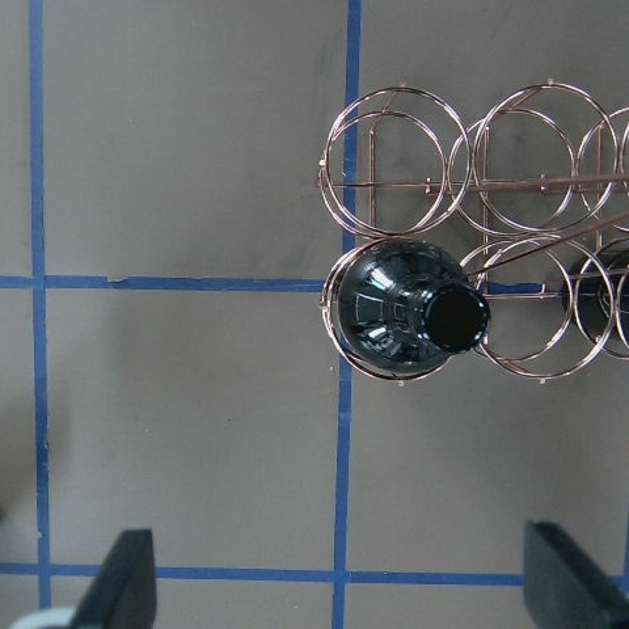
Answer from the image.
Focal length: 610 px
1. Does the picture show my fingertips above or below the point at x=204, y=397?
The fingertips appear below the point at x=204, y=397 in the picture.
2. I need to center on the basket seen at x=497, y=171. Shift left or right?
Horizontally, the basket seen at x=497, y=171 is offset from the gripper to the right.
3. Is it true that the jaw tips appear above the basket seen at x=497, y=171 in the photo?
No.
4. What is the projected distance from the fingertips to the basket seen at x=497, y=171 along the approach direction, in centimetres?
Along the tool axis, the basket seen at x=497, y=171 sits beyond the tool tip by 32.4 centimetres.
